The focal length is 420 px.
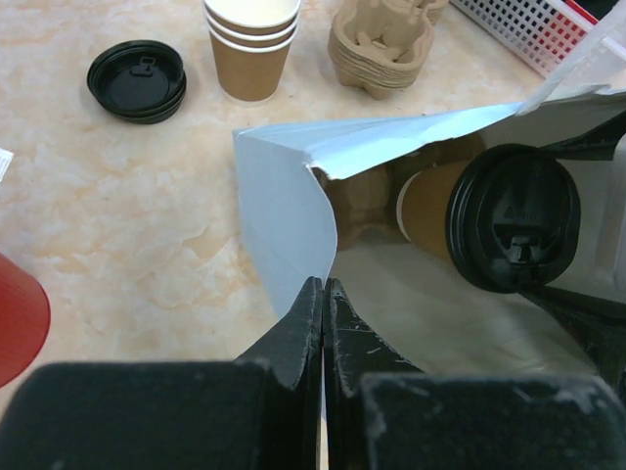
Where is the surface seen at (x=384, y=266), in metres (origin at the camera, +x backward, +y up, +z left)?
(-0.366, -0.028, -0.063)

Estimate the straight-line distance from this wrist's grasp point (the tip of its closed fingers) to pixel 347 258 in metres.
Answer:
0.226

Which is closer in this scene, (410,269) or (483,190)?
(483,190)

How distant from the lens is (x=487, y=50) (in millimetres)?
577

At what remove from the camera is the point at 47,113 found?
42.2 centimetres

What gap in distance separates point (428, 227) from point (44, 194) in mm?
341

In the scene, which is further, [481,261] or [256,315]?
[256,315]

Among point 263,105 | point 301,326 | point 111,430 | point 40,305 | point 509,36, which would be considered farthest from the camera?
point 509,36

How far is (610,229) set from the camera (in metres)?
0.098

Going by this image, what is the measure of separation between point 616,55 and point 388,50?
255 mm

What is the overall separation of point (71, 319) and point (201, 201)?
15.0cm

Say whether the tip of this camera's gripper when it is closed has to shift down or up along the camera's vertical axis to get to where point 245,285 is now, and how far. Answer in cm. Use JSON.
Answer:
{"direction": "down", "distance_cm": 2.6}

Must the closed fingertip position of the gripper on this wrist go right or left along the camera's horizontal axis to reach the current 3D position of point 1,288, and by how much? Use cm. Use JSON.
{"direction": "left", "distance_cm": 20.4}

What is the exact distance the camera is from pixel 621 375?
0.141 metres

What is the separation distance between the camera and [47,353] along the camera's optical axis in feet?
1.101

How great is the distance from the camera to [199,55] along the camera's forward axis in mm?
484

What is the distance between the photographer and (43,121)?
0.417m

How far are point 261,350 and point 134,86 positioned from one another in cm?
42.3

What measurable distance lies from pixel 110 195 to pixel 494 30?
53.7 centimetres

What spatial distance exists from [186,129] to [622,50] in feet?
1.585

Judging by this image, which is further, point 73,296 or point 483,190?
point 73,296

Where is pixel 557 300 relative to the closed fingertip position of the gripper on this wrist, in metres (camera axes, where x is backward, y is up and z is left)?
(-0.063, -0.014, -0.121)

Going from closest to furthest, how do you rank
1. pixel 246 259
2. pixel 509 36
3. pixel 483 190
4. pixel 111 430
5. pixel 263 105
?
pixel 111 430 < pixel 483 190 < pixel 246 259 < pixel 263 105 < pixel 509 36

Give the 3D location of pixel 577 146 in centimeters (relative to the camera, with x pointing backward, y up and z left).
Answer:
(-19.8, 4.3, -12.7)

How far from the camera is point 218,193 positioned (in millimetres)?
418

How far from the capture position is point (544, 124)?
0.227 metres

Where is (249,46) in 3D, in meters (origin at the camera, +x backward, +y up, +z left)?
(-0.376, 0.167, 0.056)
